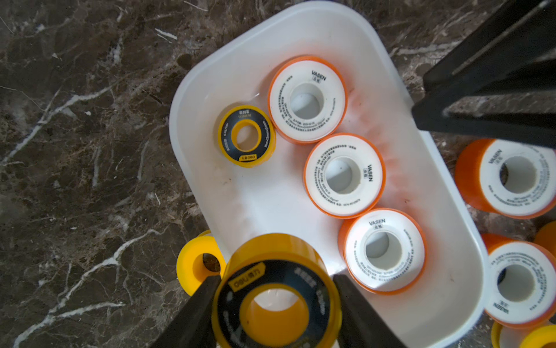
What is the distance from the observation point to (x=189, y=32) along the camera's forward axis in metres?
0.209

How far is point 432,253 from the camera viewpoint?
0.165m

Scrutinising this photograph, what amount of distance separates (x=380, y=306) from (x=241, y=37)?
0.237 metres

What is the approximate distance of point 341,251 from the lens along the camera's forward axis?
0.185 metres

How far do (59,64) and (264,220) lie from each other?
0.281m

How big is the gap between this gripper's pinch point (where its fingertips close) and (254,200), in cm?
11.2

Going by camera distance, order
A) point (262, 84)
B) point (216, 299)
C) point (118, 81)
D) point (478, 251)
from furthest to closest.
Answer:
point (118, 81) > point (262, 84) > point (478, 251) > point (216, 299)

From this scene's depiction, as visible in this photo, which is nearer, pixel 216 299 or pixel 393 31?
pixel 216 299

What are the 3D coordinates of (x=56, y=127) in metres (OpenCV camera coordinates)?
(-0.247, -0.049, 0.219)

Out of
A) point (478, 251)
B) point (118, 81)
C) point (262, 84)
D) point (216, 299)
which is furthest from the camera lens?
point (118, 81)

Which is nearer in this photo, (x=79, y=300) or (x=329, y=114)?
(x=329, y=114)

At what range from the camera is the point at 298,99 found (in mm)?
195

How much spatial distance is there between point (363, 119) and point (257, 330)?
0.567ft

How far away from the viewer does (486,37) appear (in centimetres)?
11.0

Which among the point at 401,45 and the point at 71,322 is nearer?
the point at 401,45

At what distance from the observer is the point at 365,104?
6.69 inches

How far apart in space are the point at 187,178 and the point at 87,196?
165mm

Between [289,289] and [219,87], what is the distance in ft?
0.489

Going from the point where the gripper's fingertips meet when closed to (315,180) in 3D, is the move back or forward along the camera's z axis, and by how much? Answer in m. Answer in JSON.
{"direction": "forward", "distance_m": 0.079}

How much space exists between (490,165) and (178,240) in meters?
0.304

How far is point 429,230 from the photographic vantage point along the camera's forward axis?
165 mm

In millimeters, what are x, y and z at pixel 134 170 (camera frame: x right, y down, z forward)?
(-155, -3, 214)

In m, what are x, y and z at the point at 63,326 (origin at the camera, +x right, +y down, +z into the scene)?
(-0.240, 0.161, 0.220)

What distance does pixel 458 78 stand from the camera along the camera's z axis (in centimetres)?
9.6

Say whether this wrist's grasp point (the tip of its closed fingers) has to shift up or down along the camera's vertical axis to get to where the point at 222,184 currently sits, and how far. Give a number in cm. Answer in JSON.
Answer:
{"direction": "up", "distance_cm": 4.1}

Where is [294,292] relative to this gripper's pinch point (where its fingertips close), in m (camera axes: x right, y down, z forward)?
(0.007, -0.005, -0.016)

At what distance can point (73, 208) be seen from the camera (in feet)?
0.715
